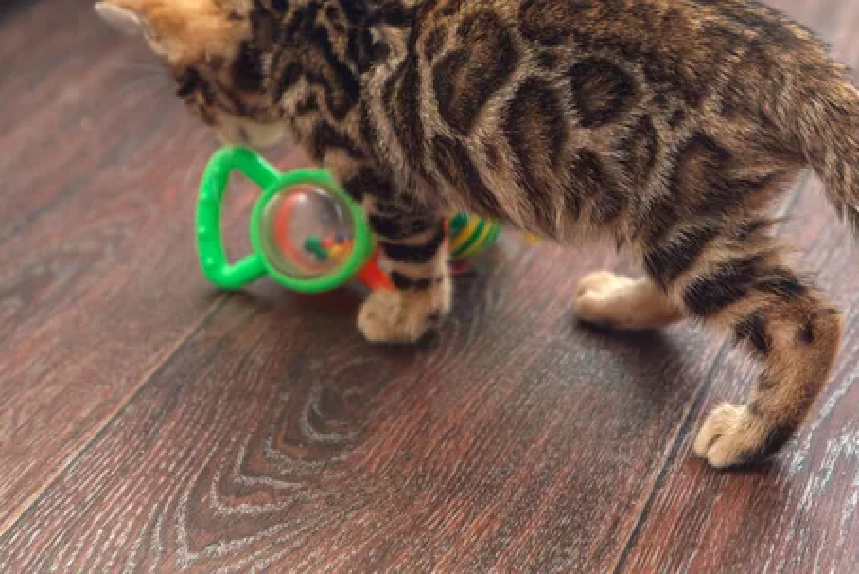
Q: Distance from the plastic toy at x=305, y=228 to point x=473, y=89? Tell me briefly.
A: As the crow flies, point x=473, y=89 to the plastic toy at x=305, y=228 is 14.7 centimetres.
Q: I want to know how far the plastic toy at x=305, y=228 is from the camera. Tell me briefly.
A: In this image, the depth of the plastic toy at x=305, y=228 is roughly 88.3 centimetres.
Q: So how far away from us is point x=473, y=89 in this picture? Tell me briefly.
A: From the viewpoint of this photo, point x=473, y=89 is 77.0 centimetres away.
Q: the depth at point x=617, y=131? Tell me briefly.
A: The distance between the lens and point x=617, y=131 is 74.8 centimetres.
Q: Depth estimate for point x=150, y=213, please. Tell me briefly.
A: From where the picture was taken, point x=150, y=213 is about 94.5 centimetres away.
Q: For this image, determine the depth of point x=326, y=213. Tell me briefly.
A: Point x=326, y=213 sits 88.2 centimetres from the camera.
